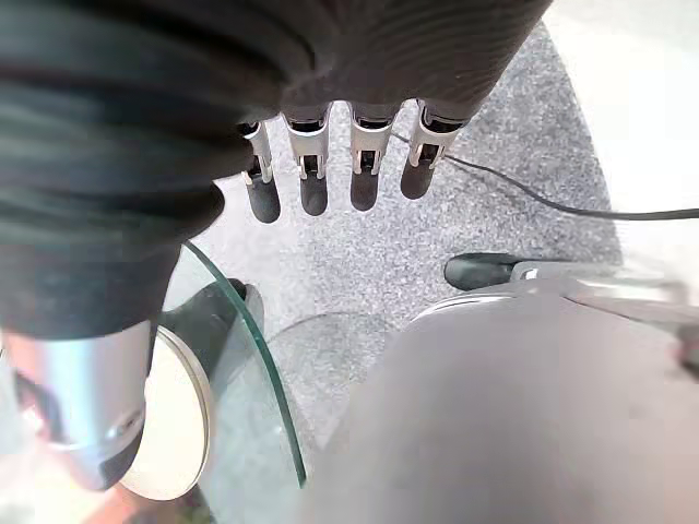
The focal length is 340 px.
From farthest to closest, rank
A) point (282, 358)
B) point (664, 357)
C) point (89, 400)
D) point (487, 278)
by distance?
point (282, 358)
point (487, 278)
point (664, 357)
point (89, 400)

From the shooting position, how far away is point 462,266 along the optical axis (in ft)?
1.954

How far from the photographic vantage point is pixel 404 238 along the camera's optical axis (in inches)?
25.97

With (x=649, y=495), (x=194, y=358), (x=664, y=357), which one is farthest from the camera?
(x=194, y=358)

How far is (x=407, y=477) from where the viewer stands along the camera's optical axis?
116mm

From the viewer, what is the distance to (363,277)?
699mm

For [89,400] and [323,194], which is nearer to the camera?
[89,400]

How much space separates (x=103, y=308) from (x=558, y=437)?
0.132 m

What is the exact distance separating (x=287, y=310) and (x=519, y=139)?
0.554 meters

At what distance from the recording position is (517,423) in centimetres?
12.7

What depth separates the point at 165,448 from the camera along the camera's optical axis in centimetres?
36.9

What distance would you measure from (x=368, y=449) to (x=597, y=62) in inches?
27.61

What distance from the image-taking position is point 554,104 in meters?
0.564

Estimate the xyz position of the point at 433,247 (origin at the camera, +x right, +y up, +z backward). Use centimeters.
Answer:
(18.3, 6.2, -64.0)

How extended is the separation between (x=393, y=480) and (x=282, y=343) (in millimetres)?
699

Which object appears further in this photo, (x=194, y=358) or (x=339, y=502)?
(x=194, y=358)

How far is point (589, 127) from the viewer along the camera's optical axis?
54.9 cm

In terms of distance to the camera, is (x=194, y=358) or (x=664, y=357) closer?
(x=664, y=357)

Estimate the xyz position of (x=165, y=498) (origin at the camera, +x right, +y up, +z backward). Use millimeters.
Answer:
(-179, -231, -370)

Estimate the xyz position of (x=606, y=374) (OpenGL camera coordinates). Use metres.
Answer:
(0.089, -0.031, -0.113)

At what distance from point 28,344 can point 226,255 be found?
835mm

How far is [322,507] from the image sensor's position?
13.5cm

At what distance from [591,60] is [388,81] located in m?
0.679
